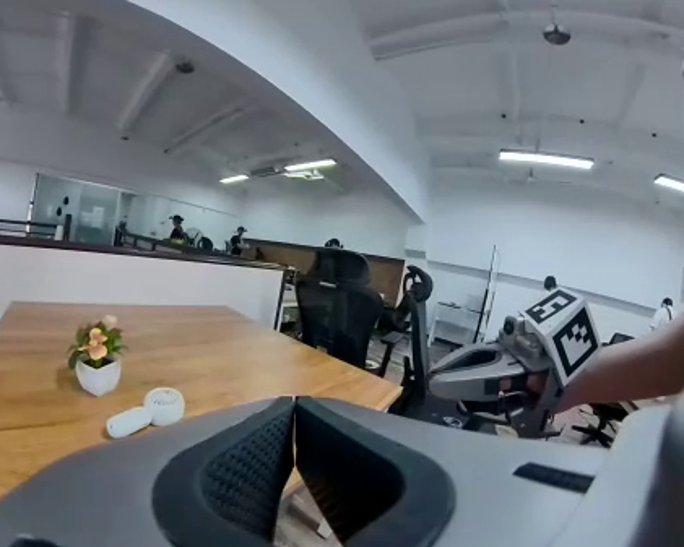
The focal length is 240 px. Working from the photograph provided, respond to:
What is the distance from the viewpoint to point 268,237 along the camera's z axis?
5.58m

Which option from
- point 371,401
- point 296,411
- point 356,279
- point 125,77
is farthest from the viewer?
point 125,77

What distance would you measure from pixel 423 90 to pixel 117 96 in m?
4.87

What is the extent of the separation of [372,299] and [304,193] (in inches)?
195.40

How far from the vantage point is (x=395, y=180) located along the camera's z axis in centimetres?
310.8

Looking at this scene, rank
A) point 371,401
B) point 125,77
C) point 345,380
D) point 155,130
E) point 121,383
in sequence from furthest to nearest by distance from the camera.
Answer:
1. point 155,130
2. point 125,77
3. point 345,380
4. point 371,401
5. point 121,383

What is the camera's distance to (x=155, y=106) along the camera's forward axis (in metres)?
3.16

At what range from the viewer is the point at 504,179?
3.95m

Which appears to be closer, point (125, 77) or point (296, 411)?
point (296, 411)

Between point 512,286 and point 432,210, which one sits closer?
point 512,286

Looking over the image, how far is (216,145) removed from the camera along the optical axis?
4.71 meters

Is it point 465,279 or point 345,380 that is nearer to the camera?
point 345,380

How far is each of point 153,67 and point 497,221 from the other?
5807mm

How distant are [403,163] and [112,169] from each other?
5735mm

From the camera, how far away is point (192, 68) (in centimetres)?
184.3

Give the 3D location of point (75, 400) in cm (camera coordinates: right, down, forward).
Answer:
(-46.7, 23.6, 25.0)

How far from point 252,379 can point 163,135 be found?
6.16 meters

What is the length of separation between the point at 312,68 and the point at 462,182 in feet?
11.70

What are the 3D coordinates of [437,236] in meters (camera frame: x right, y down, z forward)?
(1.742, -0.671, 4.441)

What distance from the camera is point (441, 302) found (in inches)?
164.24

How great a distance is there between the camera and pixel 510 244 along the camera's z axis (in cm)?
389.8

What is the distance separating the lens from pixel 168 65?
2.20m

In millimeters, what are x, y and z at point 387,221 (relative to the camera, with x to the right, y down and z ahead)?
(901, -1010, 4829)
